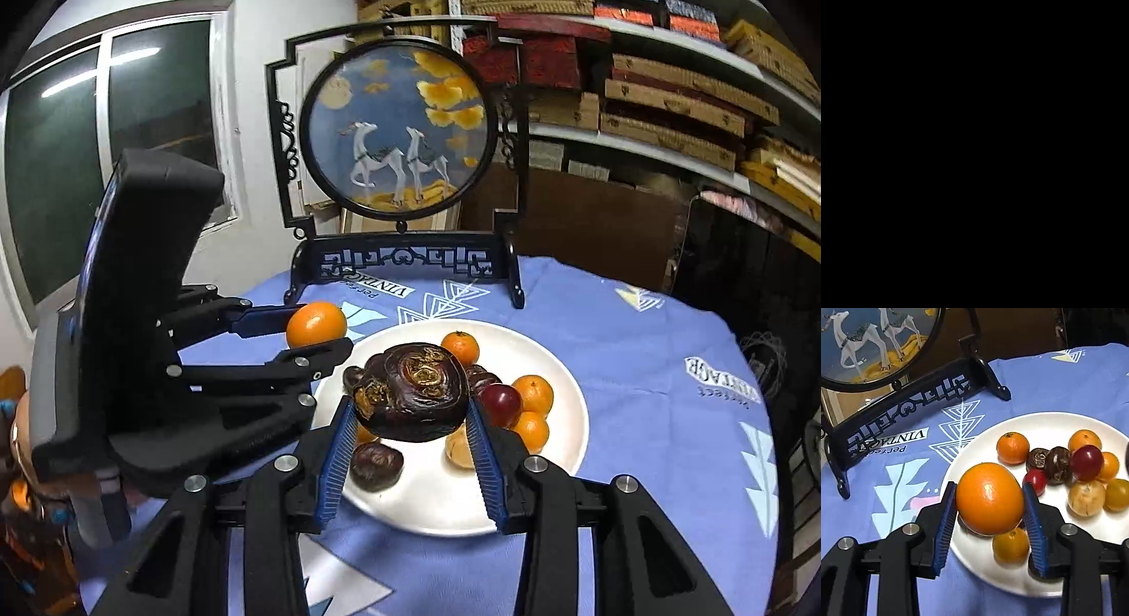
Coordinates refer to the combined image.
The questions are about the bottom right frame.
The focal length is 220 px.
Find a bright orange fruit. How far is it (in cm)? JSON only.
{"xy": [990, 498], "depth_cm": 9.8}
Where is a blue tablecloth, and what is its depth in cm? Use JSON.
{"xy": [1099, 385], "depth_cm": 41.2}
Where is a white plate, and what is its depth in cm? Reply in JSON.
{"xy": [1063, 422], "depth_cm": 31.5}
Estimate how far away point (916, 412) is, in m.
0.435
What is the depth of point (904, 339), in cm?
34.9
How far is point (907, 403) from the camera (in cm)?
41.0
